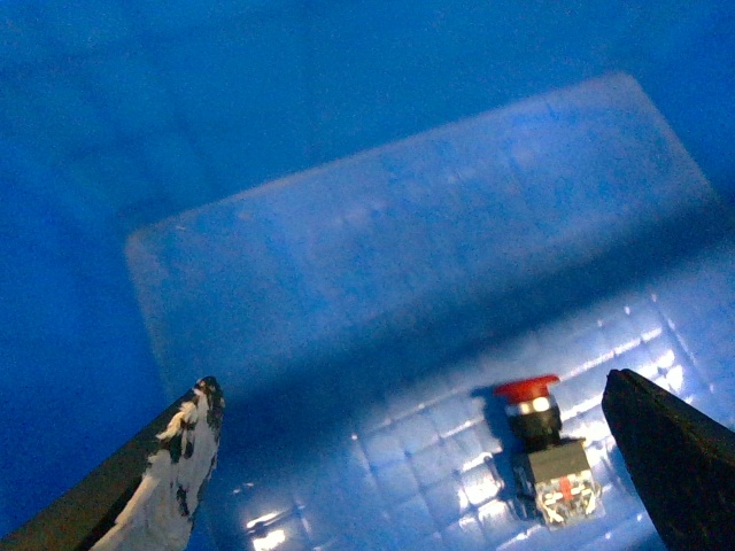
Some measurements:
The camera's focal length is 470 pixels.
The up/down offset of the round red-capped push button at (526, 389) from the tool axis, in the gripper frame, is 10.2 cm down.
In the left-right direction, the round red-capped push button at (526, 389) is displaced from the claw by 7.1 cm to the right.
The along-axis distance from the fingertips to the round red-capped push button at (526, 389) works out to 11.4 cm.
